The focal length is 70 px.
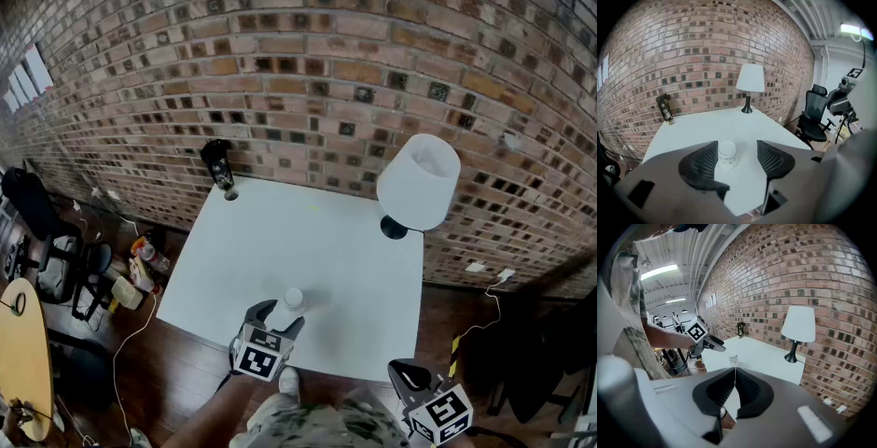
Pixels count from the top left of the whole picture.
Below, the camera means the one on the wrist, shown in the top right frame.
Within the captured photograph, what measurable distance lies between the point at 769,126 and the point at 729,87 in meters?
0.424

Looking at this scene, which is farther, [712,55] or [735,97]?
[735,97]

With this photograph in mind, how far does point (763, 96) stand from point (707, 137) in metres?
0.706

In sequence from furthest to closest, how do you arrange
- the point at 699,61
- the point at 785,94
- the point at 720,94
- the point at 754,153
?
1. the point at 785,94
2. the point at 720,94
3. the point at 699,61
4. the point at 754,153

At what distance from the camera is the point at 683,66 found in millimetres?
324

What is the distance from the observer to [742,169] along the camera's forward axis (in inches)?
7.10

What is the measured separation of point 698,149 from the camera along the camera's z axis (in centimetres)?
5.7

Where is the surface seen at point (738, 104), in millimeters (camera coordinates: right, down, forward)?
(7, -67, 636)

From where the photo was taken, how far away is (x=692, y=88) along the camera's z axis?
418 mm

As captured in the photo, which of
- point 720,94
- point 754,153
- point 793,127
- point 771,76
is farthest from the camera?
point 793,127

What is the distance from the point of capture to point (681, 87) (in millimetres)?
377

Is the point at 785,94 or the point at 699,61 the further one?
the point at 785,94

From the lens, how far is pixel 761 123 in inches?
16.58

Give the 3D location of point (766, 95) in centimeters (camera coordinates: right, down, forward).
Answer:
(35.8, -19.5, 74.8)

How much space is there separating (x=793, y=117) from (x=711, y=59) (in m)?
2.248

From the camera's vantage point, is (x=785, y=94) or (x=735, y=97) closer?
(x=735, y=97)

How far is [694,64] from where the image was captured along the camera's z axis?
1.143 feet

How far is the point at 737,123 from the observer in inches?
16.45

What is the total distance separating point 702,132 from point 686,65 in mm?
458

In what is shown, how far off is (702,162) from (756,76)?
0.458 metres

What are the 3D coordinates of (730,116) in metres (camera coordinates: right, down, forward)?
(-0.053, 0.040, 0.485)

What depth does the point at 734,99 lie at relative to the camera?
60.1cm

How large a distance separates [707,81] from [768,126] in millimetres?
533
